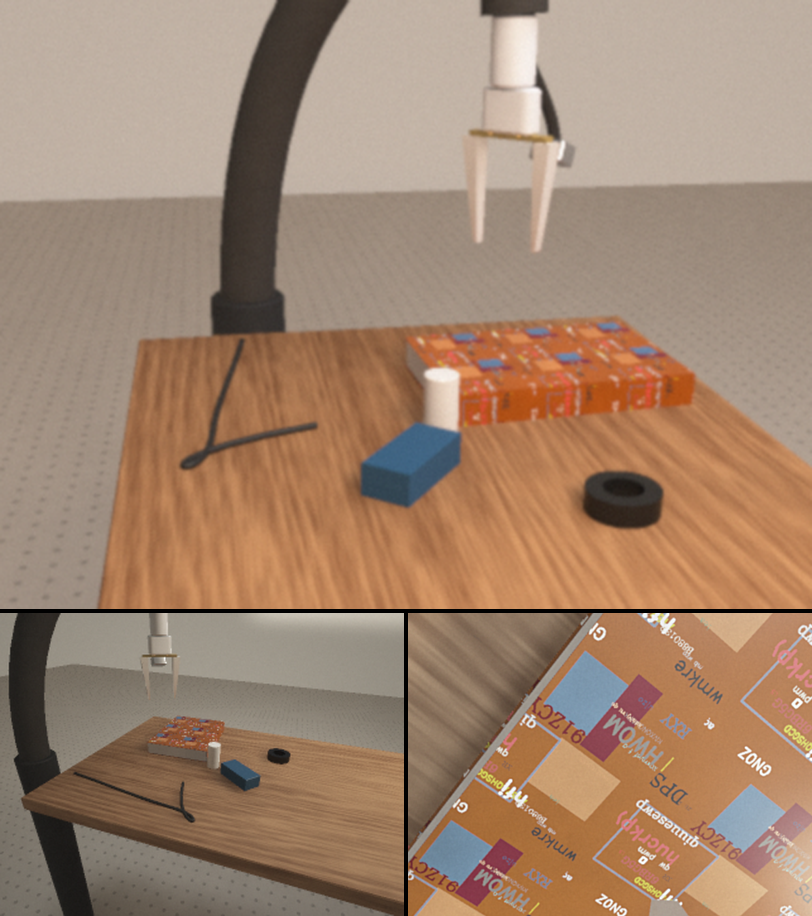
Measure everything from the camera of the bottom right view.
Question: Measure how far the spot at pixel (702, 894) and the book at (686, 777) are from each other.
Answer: 2.2 in

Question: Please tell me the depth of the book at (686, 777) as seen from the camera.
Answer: 7.5 in

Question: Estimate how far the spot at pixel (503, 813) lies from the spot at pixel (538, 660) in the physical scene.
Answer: 2.5 in

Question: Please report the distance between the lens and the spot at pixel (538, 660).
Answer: 7.8 in

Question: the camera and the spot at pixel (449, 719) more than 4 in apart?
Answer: yes

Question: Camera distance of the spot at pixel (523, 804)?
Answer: 7.3 in

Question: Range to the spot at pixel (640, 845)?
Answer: 7.9 in

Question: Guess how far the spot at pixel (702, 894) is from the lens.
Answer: 8.4 in

